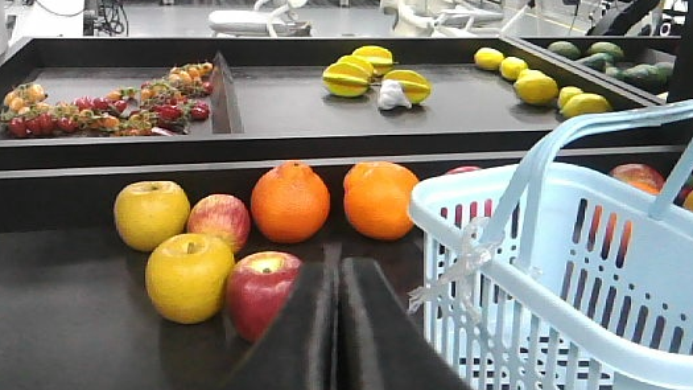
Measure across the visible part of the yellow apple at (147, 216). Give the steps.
True span ≈ 7.9 cm
Endpoints: (114, 216), (188, 216)
Span in pixels = 188 − 114 = 74 px
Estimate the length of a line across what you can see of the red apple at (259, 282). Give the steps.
True span ≈ 7.7 cm
Endpoints: (236, 330), (276, 251)
Span in pixels = √((276 − 236)² + (330 − 251)²) = 89 px
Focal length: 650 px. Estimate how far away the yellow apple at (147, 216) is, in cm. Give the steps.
Depth = focal length × true span / span in pixels = 650 × 7.9 / 74 = 69.4 cm
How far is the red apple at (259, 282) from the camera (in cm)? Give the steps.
Depth = focal length × true span / span in pixels = 650 × 7.7 / 89 = 56.2 cm
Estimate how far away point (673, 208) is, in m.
0.522
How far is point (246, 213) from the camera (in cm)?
73.3
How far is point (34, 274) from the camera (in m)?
0.686
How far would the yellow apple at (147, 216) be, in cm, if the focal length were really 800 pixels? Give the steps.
Depth = focal length × true span / span in pixels = 800 × 7.9 / 74 = 85.4 cm
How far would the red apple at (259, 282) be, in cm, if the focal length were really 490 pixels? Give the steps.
Depth = focal length × true span / span in pixels = 490 × 7.7 / 89 = 42.4 cm
